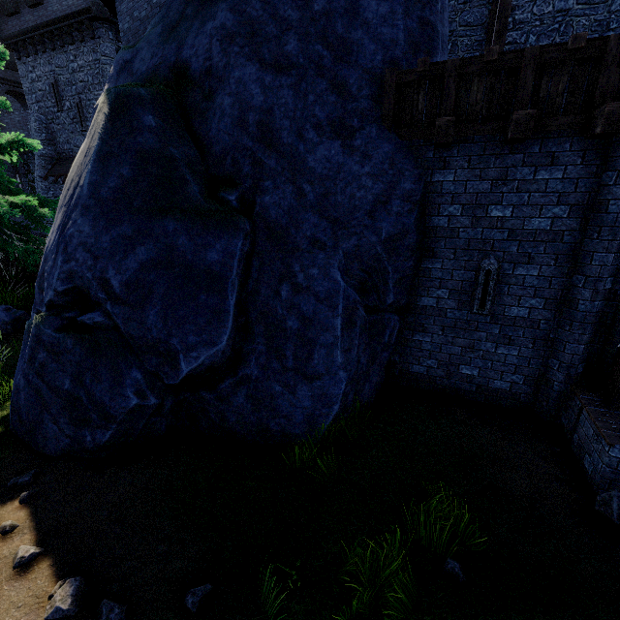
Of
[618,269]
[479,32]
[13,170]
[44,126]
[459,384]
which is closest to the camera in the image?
[618,269]

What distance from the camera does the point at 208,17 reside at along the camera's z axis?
6.27 m

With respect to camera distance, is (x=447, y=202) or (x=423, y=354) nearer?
(x=447, y=202)

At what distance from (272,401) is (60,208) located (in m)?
5.17

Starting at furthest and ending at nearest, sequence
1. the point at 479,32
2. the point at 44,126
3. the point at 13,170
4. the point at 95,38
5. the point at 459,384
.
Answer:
the point at 13,170
the point at 44,126
the point at 95,38
the point at 479,32
the point at 459,384

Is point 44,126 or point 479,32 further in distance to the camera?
point 44,126

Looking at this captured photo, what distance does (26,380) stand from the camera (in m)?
5.29

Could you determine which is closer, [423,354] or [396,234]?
[396,234]

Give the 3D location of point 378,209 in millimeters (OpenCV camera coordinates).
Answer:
(1162, -1706, 5273)

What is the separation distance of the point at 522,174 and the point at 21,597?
8.26 metres

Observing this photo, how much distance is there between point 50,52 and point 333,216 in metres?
29.3

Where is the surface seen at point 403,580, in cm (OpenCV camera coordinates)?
(95, 275, 315)

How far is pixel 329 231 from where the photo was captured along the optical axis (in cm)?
525

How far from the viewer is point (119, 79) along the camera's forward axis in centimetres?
704

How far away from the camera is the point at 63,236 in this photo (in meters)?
5.04

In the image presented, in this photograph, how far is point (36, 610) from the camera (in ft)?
10.2

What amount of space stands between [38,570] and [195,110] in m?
7.16

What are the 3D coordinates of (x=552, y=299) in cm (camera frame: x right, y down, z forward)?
(408, -17, 521)

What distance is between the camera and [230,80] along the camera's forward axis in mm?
5781

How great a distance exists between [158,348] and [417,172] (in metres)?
5.16

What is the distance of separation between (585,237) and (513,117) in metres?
2.16

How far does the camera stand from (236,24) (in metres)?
5.86

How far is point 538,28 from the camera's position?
9156mm
